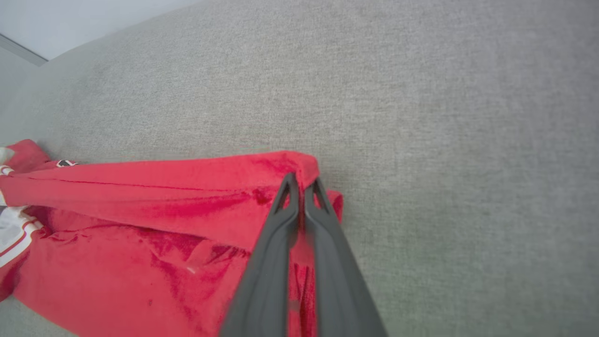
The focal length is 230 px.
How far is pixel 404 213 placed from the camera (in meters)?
0.133

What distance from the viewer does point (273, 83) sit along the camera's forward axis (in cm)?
19.5

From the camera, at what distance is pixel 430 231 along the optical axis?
0.414 feet

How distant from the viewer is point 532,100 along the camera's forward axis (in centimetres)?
13.2

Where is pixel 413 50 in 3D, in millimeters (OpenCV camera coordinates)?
(85, -86, 168)

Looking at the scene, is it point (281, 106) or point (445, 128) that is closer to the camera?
point (445, 128)

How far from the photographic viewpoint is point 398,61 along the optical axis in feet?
0.549

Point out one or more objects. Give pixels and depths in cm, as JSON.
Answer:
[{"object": "shirt", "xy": [117, 276], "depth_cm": 17.2}]

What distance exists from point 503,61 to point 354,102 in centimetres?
9.9

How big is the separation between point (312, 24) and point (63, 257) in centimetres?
31.3

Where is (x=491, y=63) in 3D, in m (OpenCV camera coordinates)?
(0.127, -0.067, 0.147)

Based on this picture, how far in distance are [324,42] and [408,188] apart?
14.0 centimetres

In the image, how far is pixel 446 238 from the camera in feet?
0.404

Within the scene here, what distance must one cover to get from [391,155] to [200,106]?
0.567 ft

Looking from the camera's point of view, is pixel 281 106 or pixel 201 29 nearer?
pixel 281 106

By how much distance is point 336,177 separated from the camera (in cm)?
15.0

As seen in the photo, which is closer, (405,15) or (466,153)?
(466,153)

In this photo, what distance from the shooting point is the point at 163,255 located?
6.54 inches
